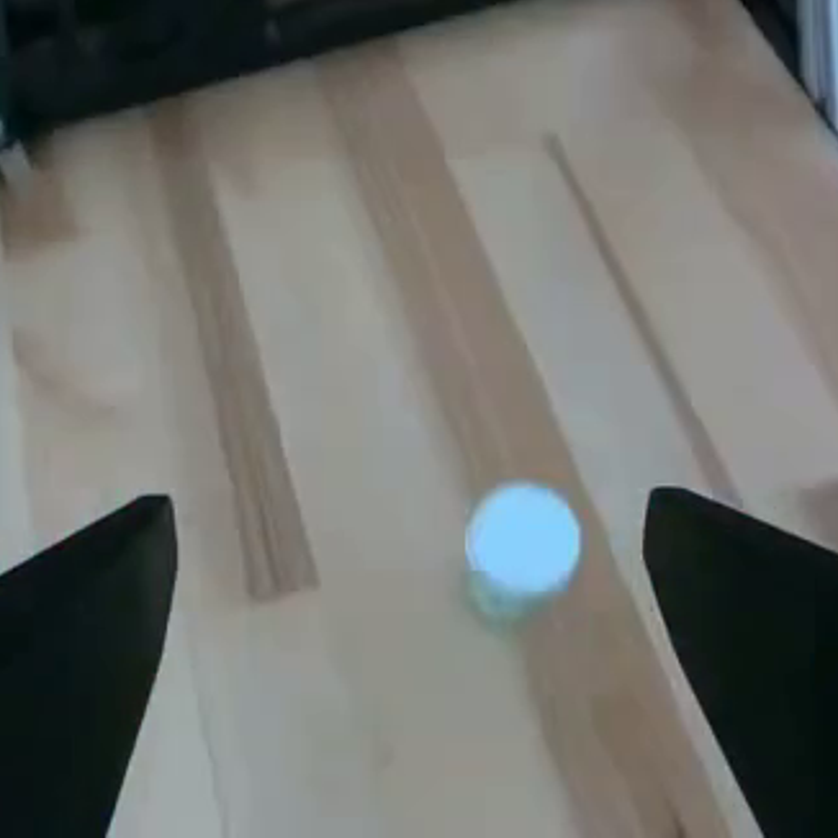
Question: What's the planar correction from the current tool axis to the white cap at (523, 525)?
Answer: Right 0.036 m; down 0.045 m.

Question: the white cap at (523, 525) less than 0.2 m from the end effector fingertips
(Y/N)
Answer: Y.

